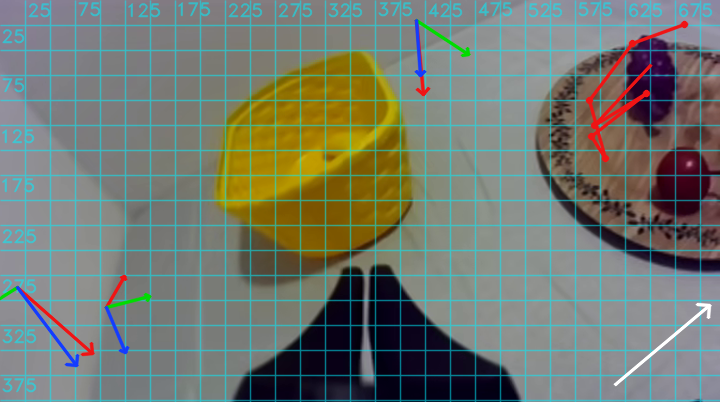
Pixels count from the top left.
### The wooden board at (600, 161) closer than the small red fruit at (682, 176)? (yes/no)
No

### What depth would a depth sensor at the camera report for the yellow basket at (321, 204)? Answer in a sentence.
The camera is 350 mm from the yellow basket at (321, 204).

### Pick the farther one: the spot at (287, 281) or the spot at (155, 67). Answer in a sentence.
The farther one is the spot at (155, 67).

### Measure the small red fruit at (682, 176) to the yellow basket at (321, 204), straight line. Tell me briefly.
304 mm or so.

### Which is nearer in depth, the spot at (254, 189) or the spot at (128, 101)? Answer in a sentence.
I'd say the spot at (254, 189).

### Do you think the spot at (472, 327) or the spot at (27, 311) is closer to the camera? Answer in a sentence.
The spot at (472, 327) is the nearer one.

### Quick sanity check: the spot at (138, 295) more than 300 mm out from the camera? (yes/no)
Yes

